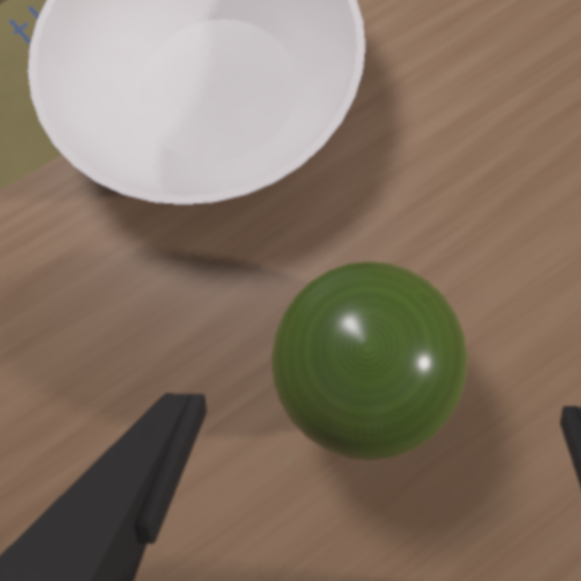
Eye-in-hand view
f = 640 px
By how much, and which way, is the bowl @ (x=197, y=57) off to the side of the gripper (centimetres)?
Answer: 8.8 cm left
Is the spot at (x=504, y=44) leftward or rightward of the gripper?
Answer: Right
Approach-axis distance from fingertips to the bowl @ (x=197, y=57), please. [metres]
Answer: ~0.203 m
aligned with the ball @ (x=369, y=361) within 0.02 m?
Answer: No
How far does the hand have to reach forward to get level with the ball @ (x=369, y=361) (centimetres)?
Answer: ~6.5 cm
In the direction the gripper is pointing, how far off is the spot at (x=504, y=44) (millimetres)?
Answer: ~216 mm
